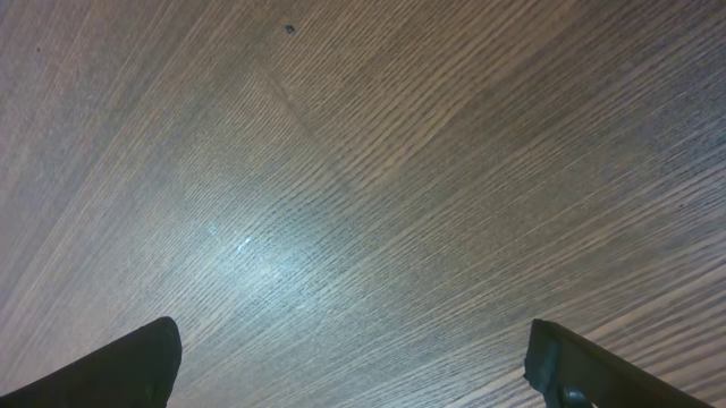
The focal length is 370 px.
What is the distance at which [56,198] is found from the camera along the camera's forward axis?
0.289 m

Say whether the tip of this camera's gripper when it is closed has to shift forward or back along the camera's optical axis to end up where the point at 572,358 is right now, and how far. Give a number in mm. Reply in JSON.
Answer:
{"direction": "back", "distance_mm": 17}

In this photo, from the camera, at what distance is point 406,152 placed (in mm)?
190

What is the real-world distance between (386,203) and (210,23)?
14.8 cm

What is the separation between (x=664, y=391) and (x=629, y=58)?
0.143 m

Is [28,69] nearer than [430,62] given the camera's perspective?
No

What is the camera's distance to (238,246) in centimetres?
23.7

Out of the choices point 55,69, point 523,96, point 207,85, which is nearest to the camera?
point 523,96

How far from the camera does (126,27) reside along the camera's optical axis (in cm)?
23.6

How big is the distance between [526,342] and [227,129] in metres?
0.206

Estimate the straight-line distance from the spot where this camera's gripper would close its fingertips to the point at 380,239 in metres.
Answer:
0.110

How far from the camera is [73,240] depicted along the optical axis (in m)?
0.292

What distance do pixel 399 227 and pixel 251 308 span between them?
0.387 feet

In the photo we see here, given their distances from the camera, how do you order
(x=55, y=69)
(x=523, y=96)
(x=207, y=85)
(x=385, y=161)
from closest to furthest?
(x=523, y=96), (x=385, y=161), (x=207, y=85), (x=55, y=69)

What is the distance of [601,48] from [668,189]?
67 millimetres

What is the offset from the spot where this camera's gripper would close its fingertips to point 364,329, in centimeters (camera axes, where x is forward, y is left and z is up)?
(12.2, -0.3, -4.0)

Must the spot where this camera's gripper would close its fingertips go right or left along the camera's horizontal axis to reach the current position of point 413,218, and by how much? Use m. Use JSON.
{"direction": "right", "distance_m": 0.029}

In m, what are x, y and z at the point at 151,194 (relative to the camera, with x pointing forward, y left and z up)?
(0.254, 0.144, 0.006)

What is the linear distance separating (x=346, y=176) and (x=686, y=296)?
16.6 cm

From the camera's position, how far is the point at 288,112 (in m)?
0.208

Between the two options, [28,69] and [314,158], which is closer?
[314,158]

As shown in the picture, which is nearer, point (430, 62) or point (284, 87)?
point (430, 62)

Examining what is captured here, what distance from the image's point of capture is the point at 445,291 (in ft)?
0.643

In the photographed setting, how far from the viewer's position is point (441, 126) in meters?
0.182

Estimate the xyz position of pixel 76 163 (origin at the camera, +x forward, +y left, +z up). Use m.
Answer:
(0.275, 0.213, 0.030)

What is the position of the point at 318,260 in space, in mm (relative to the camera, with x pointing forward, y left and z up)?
(219, 24, -34)

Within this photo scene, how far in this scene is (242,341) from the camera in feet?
0.822
